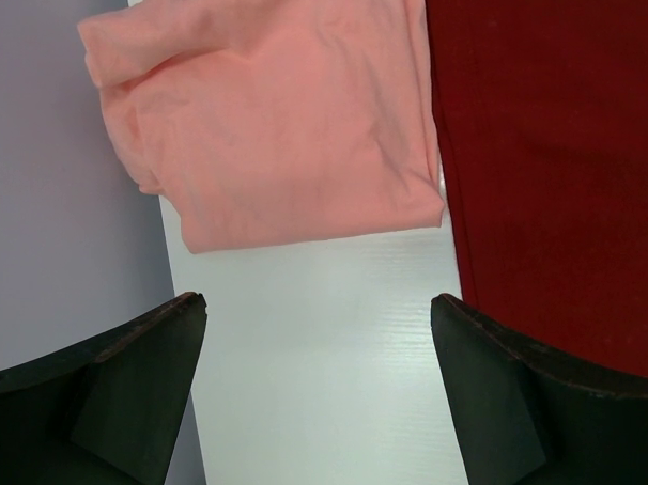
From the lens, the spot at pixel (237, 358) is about 37 cm away.
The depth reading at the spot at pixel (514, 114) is 26 cm.
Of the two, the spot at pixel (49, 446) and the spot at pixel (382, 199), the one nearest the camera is the spot at pixel (49, 446).
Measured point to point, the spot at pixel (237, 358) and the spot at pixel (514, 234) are 25 cm apart.
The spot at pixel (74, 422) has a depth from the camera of 8 cm.
